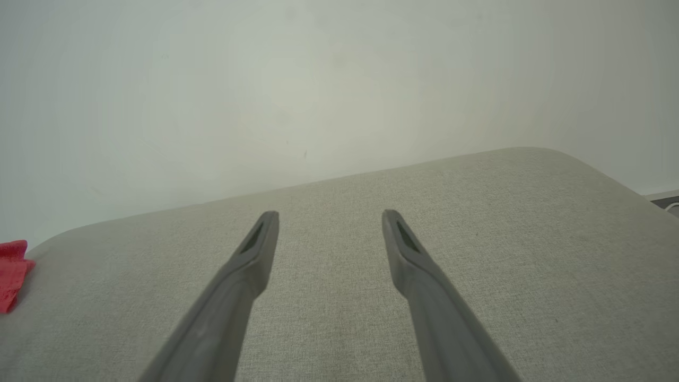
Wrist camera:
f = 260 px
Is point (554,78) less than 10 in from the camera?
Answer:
no
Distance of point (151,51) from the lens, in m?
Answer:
about 0.481 m
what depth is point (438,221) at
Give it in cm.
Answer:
about 30.8 cm
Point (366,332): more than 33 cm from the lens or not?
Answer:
no
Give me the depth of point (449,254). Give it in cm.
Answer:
about 26.3 cm
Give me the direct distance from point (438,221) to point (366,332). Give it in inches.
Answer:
about 6.1 in
